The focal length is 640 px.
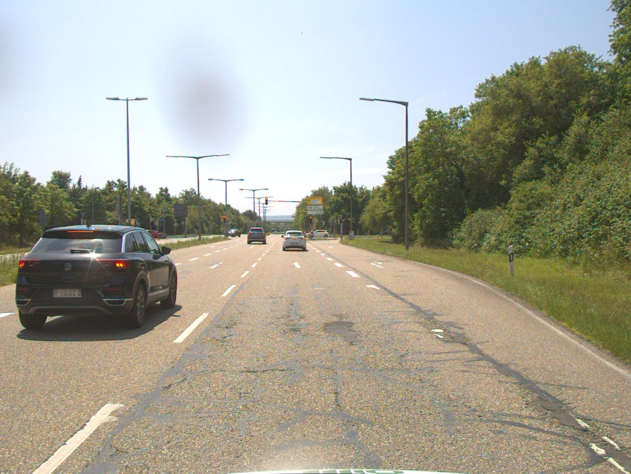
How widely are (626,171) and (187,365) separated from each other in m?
21.9

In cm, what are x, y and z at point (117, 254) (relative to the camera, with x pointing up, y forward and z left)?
(-24, 910, 283)

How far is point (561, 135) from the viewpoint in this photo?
39734mm

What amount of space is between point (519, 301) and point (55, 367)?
9.46 meters

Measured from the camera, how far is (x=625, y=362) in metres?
7.34

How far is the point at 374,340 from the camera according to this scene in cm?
883

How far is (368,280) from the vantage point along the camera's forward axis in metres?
18.6

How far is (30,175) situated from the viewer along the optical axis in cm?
7108

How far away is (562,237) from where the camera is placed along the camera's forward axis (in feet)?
84.8

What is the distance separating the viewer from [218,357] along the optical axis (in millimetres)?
7581

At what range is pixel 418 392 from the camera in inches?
239

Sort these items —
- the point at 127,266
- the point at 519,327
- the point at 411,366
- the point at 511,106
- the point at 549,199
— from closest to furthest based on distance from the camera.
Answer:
the point at 411,366
the point at 127,266
the point at 519,327
the point at 549,199
the point at 511,106

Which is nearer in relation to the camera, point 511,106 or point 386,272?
point 386,272

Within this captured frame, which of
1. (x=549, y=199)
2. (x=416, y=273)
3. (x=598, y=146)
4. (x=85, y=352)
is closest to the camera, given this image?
(x=85, y=352)

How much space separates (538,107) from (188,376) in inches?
1434

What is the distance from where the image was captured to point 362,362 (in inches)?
290

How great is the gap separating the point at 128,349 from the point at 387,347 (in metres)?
3.27

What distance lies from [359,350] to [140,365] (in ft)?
8.87

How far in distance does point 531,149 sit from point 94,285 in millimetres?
32272

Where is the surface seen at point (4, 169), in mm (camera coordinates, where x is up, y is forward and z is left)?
(6811, 67605, 32964)

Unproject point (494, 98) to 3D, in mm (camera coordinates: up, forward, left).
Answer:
(8727, 42189, -11882)

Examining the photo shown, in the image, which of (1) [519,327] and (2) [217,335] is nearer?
(2) [217,335]

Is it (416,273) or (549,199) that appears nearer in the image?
(416,273)
